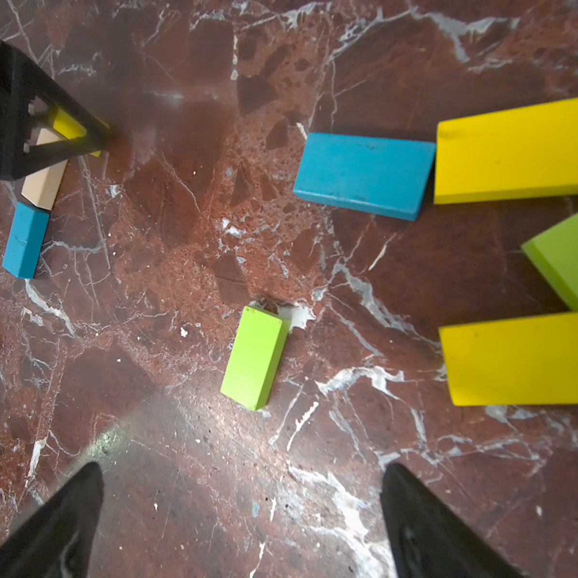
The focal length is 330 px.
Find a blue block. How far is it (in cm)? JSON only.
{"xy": [359, 173], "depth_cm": 15.5}
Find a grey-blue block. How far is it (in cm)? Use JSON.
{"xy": [31, 219], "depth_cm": 28.5}
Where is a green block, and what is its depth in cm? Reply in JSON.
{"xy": [256, 348], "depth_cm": 17.9}
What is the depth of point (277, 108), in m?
0.194
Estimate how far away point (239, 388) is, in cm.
18.2
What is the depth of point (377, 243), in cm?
16.4
